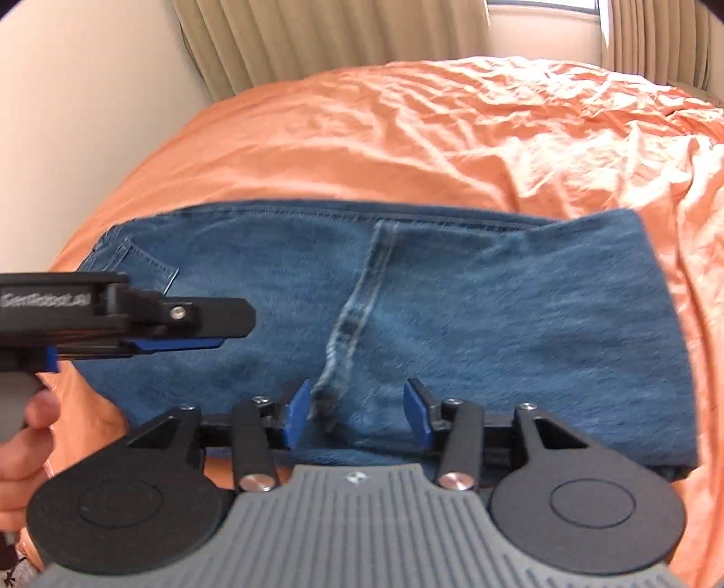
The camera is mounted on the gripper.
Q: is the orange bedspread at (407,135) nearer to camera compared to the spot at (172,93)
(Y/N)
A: Y
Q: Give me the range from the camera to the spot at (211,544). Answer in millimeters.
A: It's roughly 38 millimetres from the lens.
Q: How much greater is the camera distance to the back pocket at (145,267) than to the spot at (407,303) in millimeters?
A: 91 millimetres behind.
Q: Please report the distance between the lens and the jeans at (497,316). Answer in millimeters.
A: Maybe 222 millimetres.
